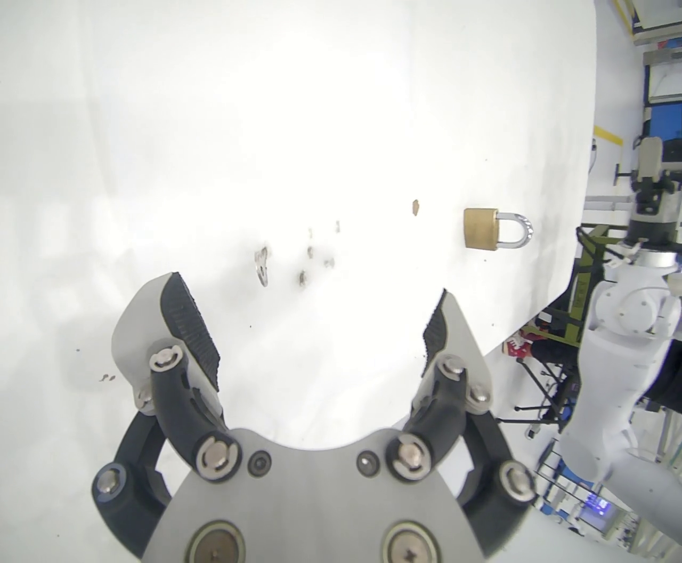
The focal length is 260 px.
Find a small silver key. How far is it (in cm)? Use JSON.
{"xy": [261, 264], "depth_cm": 16.3}
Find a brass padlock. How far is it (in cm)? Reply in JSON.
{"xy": [492, 229], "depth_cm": 25.8}
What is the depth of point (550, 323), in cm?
175.2
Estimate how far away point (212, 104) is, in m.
0.129
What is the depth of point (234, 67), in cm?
13.0
